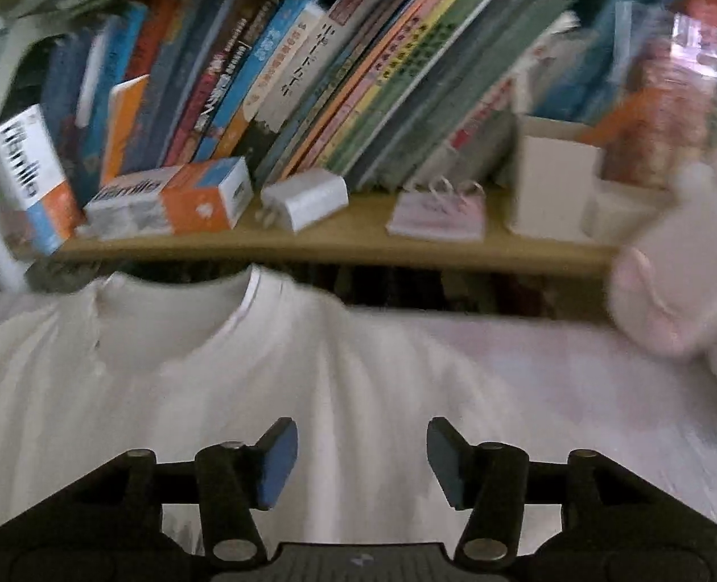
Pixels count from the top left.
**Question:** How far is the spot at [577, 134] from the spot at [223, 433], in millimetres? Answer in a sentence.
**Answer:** In the real scene, the spot at [577, 134] and the spot at [223, 433] are separated by 279 mm, point to point.

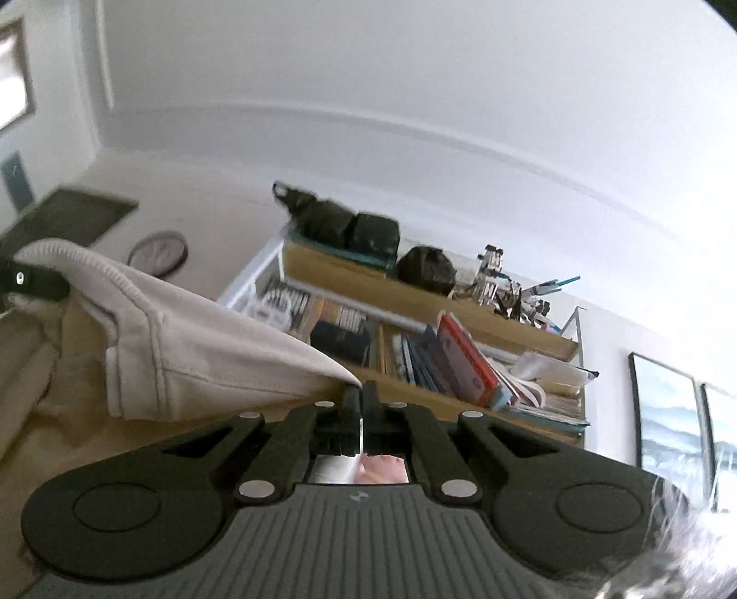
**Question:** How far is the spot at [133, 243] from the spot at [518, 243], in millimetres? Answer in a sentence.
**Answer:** In the real scene, the spot at [133, 243] and the spot at [518, 243] are separated by 1501 mm, point to point.

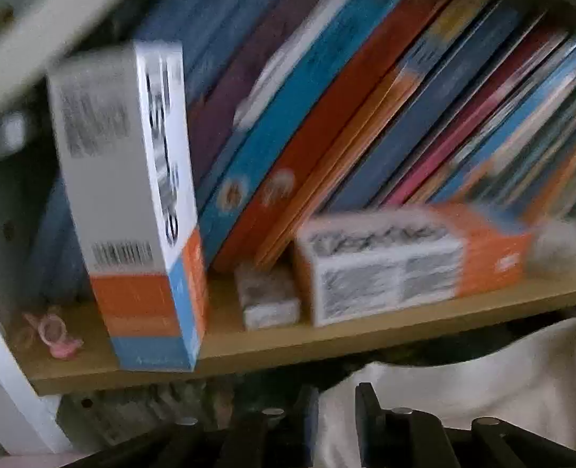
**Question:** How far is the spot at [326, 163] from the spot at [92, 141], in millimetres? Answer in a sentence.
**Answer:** In the real scene, the spot at [326, 163] and the spot at [92, 141] are separated by 134 mm, point to point.

